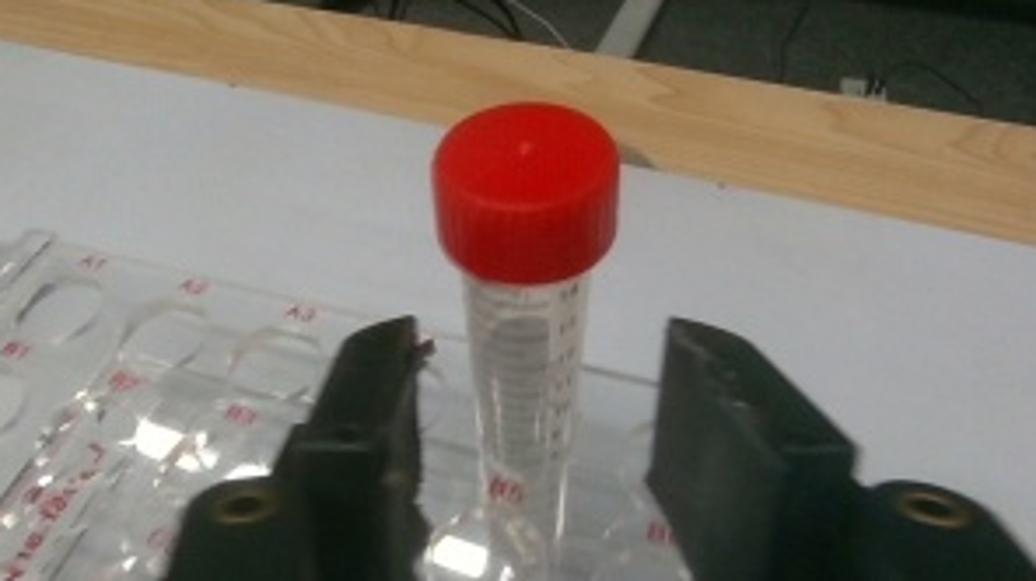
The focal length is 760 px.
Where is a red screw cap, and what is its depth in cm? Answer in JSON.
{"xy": [523, 159], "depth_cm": 8.2}
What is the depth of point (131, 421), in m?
0.13
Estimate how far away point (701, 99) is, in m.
0.33
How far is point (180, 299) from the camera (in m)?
0.15
